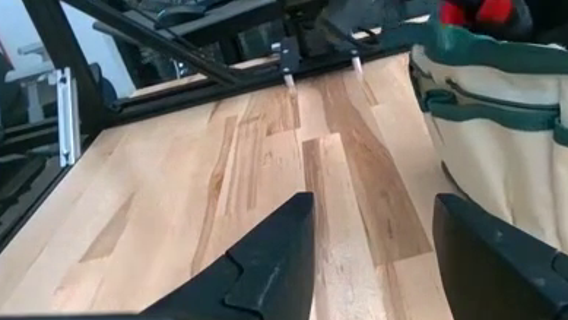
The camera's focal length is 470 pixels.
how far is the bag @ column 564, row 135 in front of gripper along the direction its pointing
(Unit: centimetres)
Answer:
12.7 cm
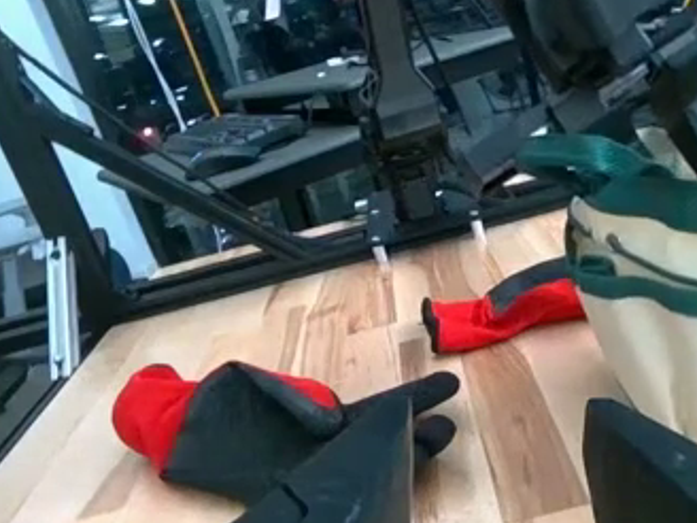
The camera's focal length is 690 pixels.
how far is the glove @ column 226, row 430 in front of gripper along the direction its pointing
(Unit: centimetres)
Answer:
27.5 cm
